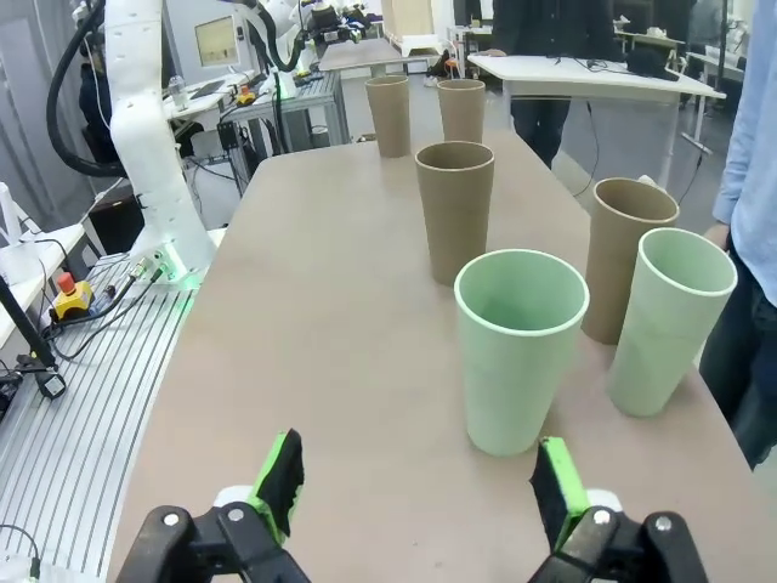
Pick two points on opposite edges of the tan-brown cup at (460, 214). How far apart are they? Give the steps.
Real size ≈ 7.2 cm
Opposite edges: (424, 214), (488, 214)
Size in the image = 488 - 424 = 64 px
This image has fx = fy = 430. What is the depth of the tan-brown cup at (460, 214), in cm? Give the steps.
Distance from the camera = focal length × real size / size in the image = 430 × 7.2 / 64 = 48.4 cm
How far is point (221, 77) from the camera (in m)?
2.89
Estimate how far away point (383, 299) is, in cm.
53.0
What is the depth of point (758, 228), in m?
0.44
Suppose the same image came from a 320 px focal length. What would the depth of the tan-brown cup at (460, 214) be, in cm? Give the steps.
Distance from the camera = focal length × real size / size in the image = 320 × 7.2 / 64 = 36.0 cm
